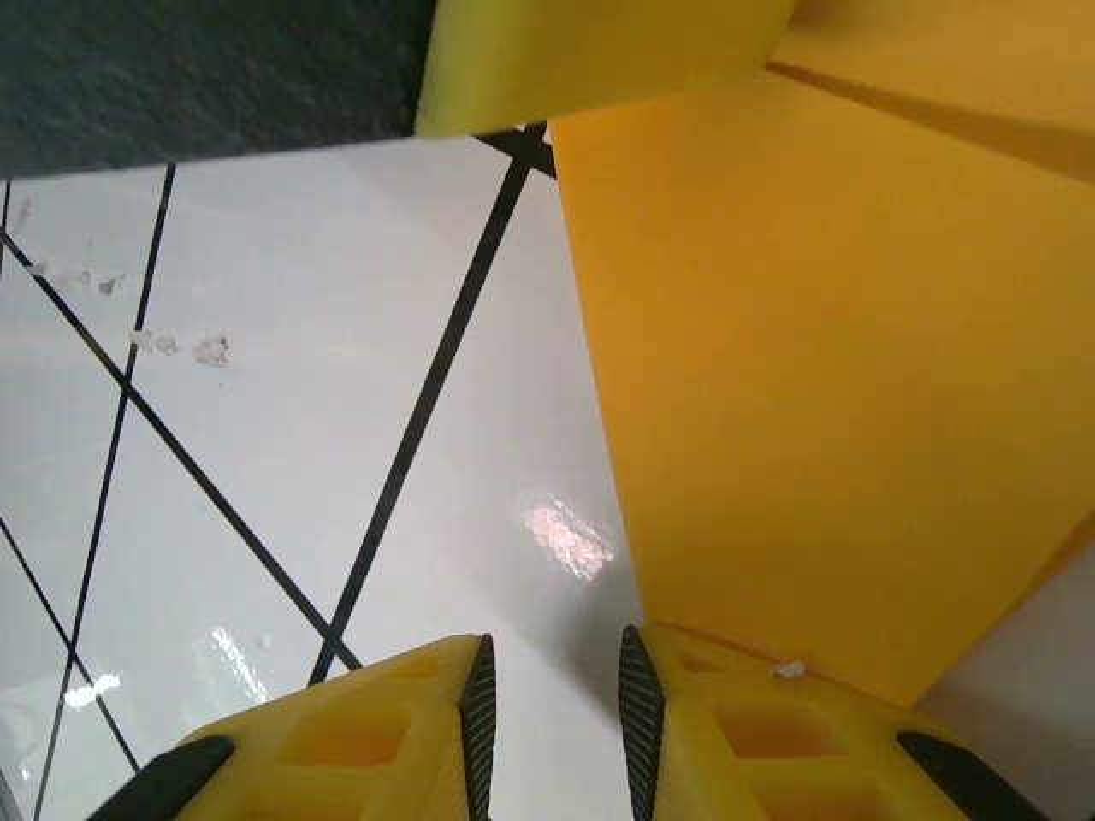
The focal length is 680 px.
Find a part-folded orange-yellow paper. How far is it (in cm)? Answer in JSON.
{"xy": [839, 295], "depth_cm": 7.6}
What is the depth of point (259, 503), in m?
0.148
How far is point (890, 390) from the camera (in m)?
0.073
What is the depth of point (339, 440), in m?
0.130
